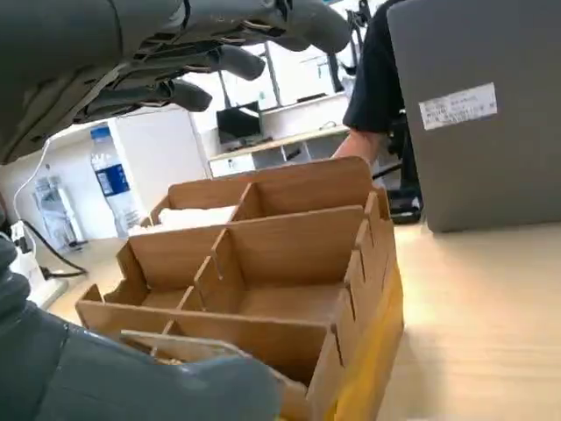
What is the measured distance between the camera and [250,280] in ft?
0.88

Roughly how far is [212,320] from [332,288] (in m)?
0.09

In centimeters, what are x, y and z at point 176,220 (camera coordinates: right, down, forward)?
(-8.6, 0.8, 30.9)

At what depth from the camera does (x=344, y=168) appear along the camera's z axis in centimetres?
25.9

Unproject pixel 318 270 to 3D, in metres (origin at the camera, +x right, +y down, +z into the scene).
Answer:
(0.025, 0.040, 0.249)

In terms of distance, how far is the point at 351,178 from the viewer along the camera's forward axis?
0.851 ft

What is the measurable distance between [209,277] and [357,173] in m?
0.12

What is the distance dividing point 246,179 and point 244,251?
0.06 meters

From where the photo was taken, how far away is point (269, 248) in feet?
0.83

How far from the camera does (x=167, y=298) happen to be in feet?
0.96

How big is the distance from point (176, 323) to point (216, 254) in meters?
0.05

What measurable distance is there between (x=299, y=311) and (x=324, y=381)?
88 mm

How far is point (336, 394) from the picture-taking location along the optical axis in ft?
0.53

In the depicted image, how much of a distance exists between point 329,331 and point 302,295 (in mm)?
88

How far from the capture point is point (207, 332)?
7.85 inches

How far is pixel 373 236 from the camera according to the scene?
0.22 metres

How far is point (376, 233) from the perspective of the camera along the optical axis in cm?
22.1

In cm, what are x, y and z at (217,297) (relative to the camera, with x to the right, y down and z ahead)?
(-4.1, 5.7, 24.4)
